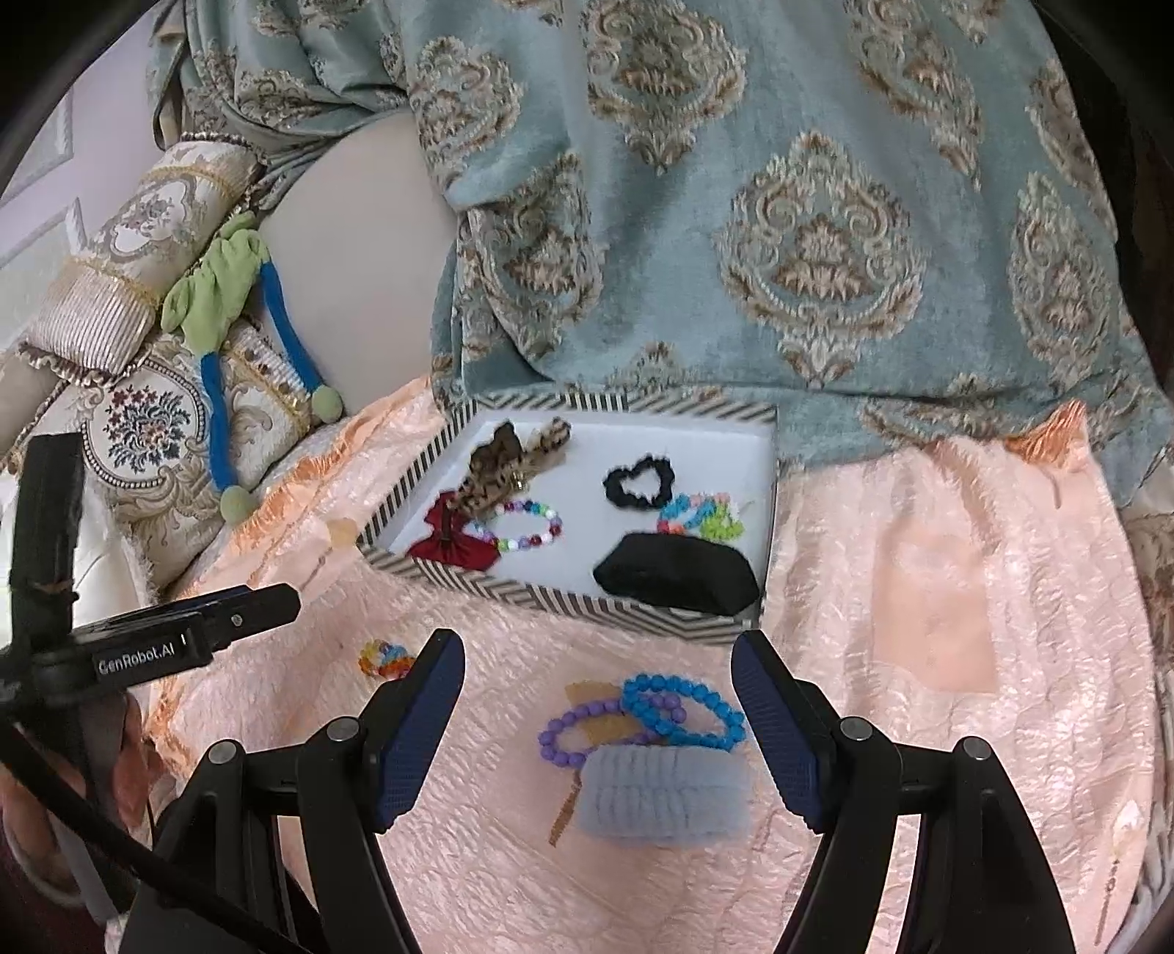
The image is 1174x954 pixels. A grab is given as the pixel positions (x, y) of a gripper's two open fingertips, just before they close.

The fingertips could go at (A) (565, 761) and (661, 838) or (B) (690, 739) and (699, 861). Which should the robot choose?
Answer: B

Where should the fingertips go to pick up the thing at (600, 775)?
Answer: [[655, 862], [669, 740]]

